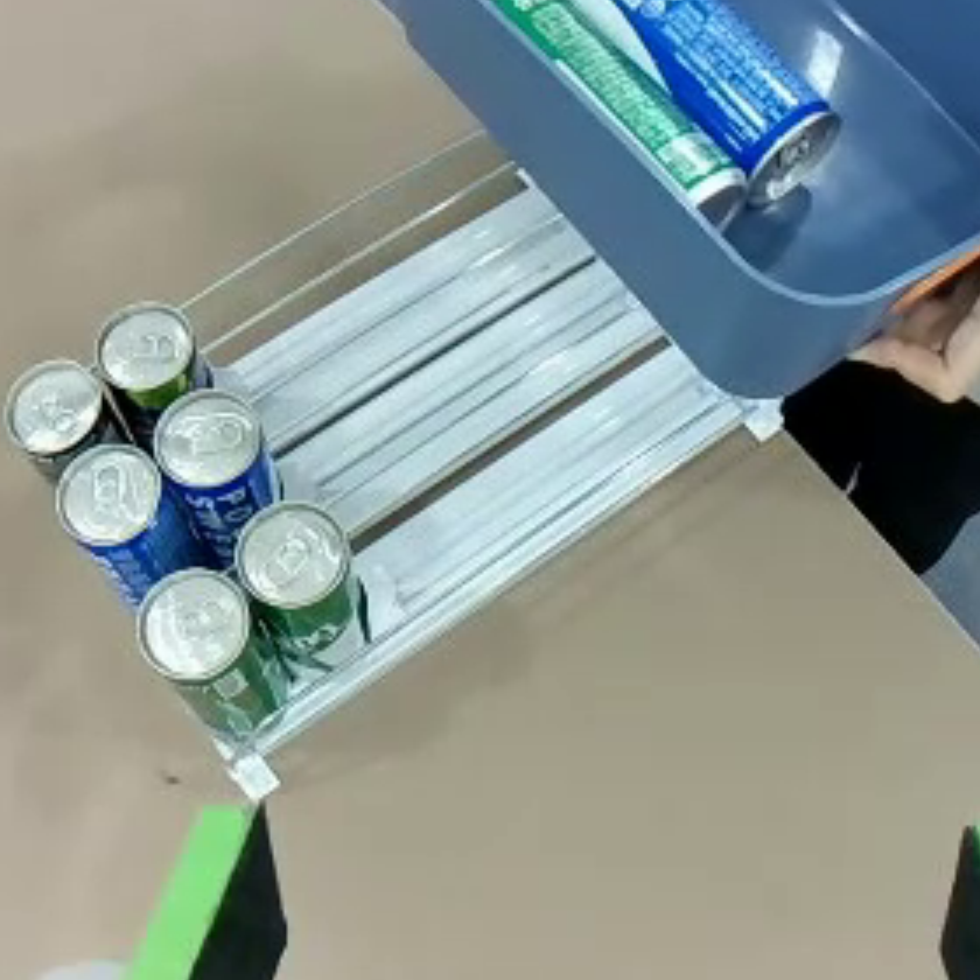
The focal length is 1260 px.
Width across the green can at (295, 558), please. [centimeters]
4.8 cm
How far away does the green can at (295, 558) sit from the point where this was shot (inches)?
21.9 in
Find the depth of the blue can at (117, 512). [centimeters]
55.6 cm
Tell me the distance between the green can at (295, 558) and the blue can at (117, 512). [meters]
0.089 m
